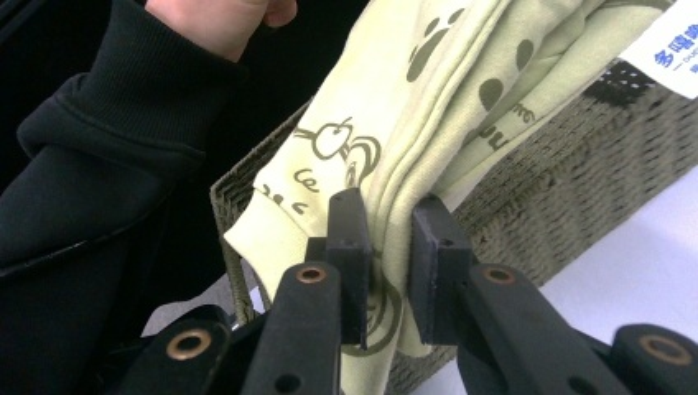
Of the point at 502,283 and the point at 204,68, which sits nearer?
the point at 502,283

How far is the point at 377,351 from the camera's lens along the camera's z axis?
3.71 inches

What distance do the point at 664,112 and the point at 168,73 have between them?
0.960 ft

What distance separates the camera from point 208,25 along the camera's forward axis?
0.665 feet

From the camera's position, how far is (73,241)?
23.2 centimetres

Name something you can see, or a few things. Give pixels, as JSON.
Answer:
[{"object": "white label", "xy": [670, 37]}]

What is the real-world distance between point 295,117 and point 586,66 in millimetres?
333

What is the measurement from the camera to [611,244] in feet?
0.875

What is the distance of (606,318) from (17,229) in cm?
38.6

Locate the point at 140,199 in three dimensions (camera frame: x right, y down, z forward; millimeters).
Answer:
(-141, 2, 242)

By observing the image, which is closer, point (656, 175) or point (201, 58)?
point (201, 58)

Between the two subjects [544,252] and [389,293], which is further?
[544,252]

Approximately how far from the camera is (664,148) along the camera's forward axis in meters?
0.234

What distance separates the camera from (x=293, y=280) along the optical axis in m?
0.068

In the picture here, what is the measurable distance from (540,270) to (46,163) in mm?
340

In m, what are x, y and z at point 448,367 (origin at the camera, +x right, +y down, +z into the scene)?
(0.078, 0.134, 0.278)

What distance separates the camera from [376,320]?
9.6 centimetres

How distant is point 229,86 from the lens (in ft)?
0.765
